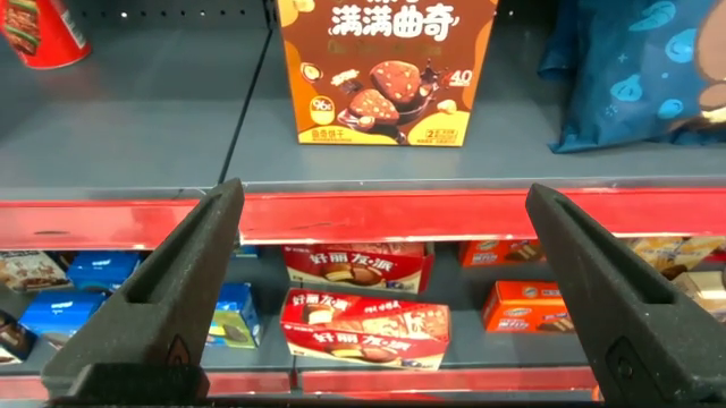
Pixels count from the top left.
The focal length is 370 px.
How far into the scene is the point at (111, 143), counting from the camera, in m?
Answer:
Roughly 0.318 m
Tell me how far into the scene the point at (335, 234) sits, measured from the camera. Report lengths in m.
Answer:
Roughly 0.283 m
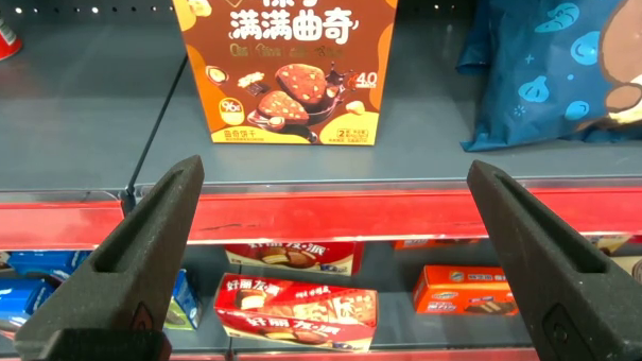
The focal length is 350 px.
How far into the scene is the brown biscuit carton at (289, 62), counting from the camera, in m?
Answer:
Roughly 0.230 m
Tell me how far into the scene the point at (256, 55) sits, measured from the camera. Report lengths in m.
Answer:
Roughly 0.228 m
